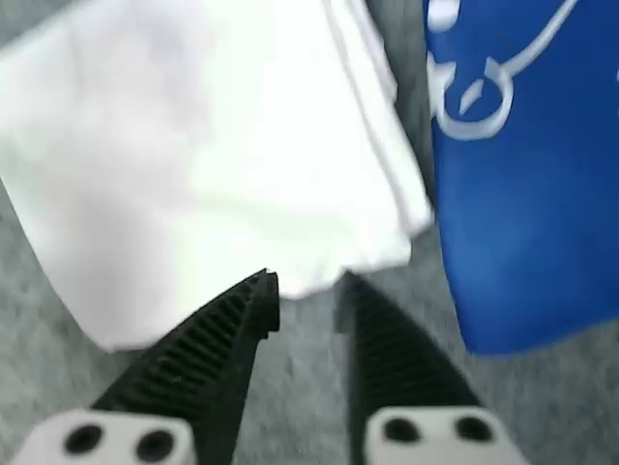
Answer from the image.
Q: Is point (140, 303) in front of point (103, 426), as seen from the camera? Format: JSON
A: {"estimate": false}
